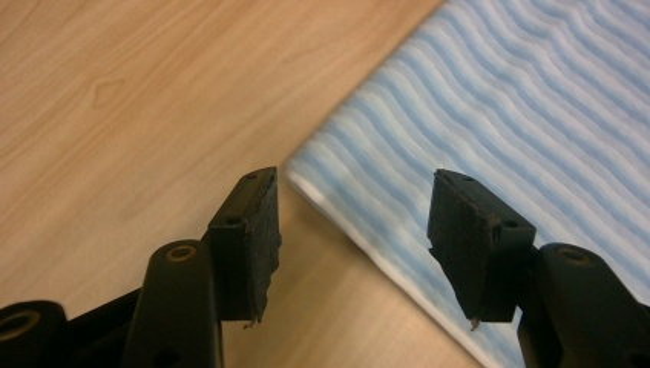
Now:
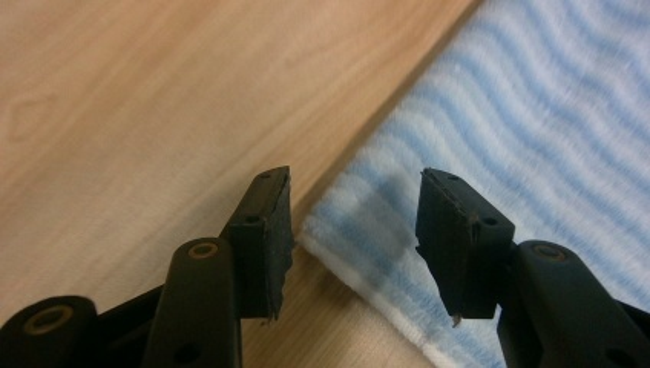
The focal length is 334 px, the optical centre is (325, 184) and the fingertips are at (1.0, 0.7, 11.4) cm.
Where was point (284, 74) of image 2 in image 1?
[281, 69]
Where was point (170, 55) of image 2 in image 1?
[203, 54]
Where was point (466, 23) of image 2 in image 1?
[433, 15]
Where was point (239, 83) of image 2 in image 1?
[250, 74]
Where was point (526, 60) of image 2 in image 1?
[476, 43]
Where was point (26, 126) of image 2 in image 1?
[104, 98]
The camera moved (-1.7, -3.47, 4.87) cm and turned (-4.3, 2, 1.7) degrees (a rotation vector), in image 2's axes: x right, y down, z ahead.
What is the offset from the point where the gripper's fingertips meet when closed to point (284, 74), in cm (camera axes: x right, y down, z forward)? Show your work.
Match in image 1: (281, 69)
Lens distortion: small
Corrected for the turn = (281, 69) rotated by (4.3, -2, -1.7) degrees = (264, 41)
Disparity in y = 41 - 74 = -33 px
Pixels from centre = 41 - 184 = -143 px
Depth = (focal length * move down - pixels from centre * move ahead) / disparity = (334 * (-3.47) - (-143) * 4.87) / (-33) = (-1158.98 - (-696.41)) / (-33) = -462.57 / (-33) = 14.0 cm
Right of the camera = (x - centre x) * depth / focal length = (284 - 325) * 14.0 / 334 = -1.7 cm
Down from the camera = (y - centre y) * depth / focal length = (74 - 184) * 14.0 / 334 = -4.6 cm
Offset = (right, down, depth) - fingertips = (-1.7, -4.6, 14.0) - (1.0, 0.7, 11.4) = (-2.7, -5.3, 2.6) cm
If I closed now, would that point be between the fingertips? no
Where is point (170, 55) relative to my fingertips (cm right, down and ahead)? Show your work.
Match in image 1: (203, 54)
Lens distortion: small
Corrected for the turn = (203, 54) rotated by (4.3, -2, -1.7) degrees = (181, 26)
Disparity in y = 26 - 55 = -29 px
Pixels from centre = 26 - 184 = -158 px
Depth = (focal length * move down - pixels from centre * move ahead) / disparity = (334 * (-3.47) - (-158) * 4.87) / (-29) = (-1158.98 - (-769.46)) / (-29) = -389.52 / (-29) = 13.4 cm
Right of the camera = (x - centre x) * depth / focal length = (170 - 325) * 13.4 / 334 = -6.2 cm
Down from the camera = (y - centre y) * depth / focal length = (55 - 184) * 13.4 / 334 = -5.2 cm
Offset = (right, down, depth) - fingertips = (-6.2, -5.2, 13.4) - (1.0, 0.7, 11.4) = (-7.2, -5.9, 2.0) cm
If I closed now, would that point be between the fingertips? no
